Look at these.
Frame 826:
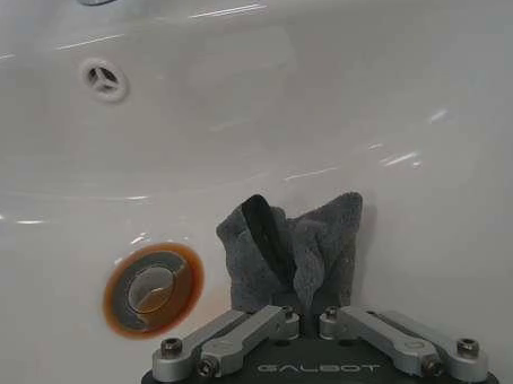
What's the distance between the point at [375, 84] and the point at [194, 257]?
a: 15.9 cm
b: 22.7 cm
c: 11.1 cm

a

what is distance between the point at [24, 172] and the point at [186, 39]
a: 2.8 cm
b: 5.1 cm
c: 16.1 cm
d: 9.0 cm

c

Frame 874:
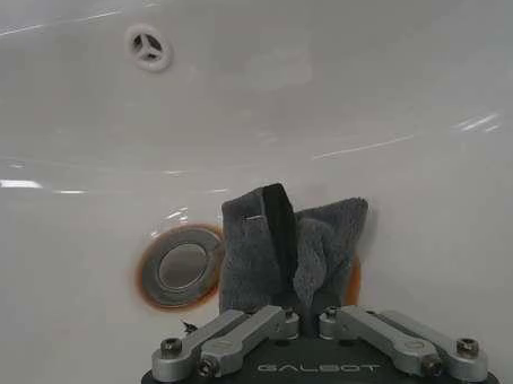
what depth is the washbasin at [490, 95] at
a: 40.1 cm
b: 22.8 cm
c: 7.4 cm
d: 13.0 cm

b

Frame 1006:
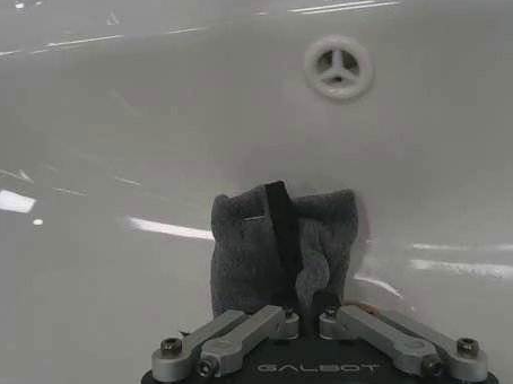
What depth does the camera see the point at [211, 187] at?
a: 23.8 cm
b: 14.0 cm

a

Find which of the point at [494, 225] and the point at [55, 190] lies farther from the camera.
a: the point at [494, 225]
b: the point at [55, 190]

b

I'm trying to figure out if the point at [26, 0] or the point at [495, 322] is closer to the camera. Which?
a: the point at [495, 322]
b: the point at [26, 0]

a

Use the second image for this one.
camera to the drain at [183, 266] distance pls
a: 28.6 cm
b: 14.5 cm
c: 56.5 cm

a

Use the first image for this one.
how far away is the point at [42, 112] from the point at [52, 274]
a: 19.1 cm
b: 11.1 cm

b

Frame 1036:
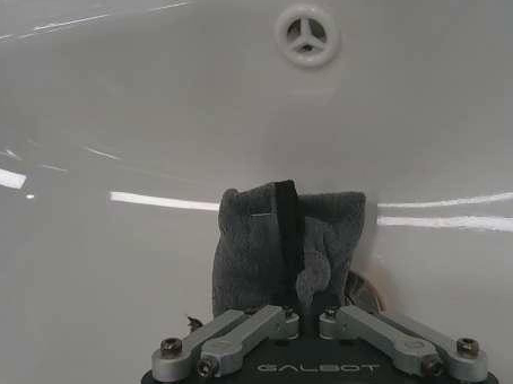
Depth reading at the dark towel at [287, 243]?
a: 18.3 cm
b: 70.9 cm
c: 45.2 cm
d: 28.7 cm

a

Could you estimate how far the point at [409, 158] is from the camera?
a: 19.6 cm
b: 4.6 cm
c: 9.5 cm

a

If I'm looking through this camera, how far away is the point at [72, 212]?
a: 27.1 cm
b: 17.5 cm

a

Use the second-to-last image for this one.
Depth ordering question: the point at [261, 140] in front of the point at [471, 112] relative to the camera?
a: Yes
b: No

b

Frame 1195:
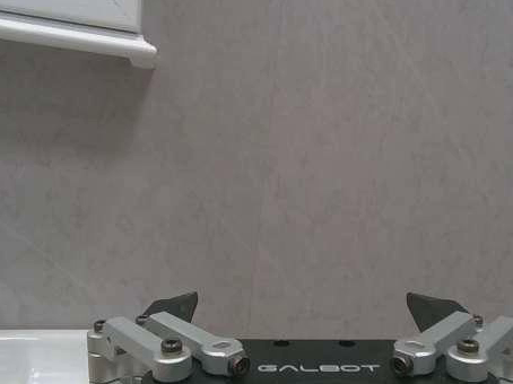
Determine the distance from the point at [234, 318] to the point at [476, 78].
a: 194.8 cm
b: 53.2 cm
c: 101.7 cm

b

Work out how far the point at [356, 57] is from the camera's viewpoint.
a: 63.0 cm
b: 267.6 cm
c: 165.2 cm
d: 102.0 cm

a

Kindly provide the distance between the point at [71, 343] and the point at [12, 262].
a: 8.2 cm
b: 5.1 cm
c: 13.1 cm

c

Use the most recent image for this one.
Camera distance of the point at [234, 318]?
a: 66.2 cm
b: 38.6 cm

a

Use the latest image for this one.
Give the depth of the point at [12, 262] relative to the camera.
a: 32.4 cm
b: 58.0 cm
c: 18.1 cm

b

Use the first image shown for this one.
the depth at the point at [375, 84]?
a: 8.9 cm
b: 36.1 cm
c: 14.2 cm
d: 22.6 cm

d

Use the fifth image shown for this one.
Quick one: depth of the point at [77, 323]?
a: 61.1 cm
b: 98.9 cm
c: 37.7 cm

a

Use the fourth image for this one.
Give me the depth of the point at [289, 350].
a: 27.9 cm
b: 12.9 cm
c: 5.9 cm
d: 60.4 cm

b

